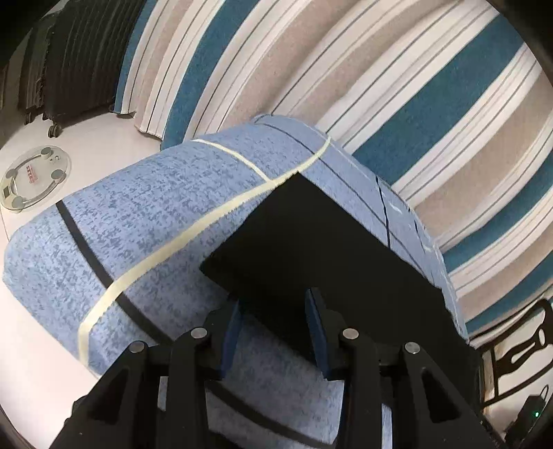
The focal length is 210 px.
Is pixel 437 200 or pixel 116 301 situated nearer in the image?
pixel 116 301

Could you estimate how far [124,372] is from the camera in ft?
0.157

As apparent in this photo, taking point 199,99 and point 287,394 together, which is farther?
point 199,99

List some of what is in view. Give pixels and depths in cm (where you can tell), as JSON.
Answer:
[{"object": "round glass scale", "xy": [34, 175]}, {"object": "floor", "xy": [103, 145], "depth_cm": 53.7}, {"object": "dark suitcase", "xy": [80, 59]}, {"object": "dark chair", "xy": [518, 345]}]

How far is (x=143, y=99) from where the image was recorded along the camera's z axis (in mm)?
562

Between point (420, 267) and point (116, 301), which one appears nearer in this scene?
point (116, 301)

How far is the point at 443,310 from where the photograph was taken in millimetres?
246

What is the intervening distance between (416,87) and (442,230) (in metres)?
0.434

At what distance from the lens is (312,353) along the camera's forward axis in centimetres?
10.9

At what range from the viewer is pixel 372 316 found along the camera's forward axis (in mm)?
155

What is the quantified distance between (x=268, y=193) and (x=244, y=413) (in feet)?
0.508

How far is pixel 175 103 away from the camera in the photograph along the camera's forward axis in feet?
1.687

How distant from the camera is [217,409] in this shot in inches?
2.68

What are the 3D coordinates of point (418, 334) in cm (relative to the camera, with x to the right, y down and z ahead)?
(16.1, 10.8, 17.8)

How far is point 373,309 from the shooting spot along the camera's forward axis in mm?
160

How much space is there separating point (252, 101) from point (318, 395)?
0.616 m

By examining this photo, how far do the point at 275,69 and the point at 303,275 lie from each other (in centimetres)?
53.6

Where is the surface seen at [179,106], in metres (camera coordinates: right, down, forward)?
(-0.288, -0.402, 0.518)
